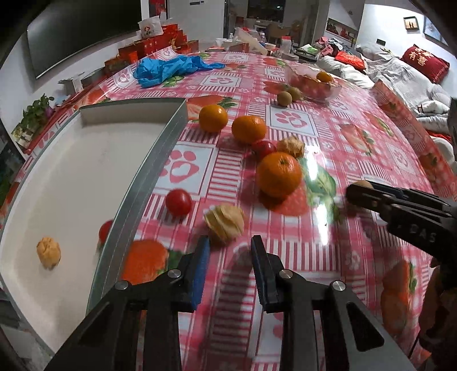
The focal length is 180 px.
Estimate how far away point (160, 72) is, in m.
0.294
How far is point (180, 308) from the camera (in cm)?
6.1
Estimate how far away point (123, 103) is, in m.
0.190
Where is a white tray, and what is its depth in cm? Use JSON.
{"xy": [148, 177], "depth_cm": 13.3}
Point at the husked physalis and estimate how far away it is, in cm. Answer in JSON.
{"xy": [224, 221], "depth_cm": 11.8}
